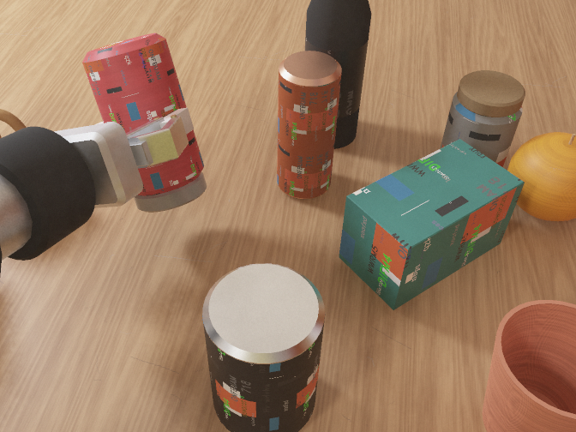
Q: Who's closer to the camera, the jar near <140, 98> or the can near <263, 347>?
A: The can.
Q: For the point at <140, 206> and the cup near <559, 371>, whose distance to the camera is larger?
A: The point at <140, 206>.
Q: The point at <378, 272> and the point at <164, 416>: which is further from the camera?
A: The point at <378, 272>.
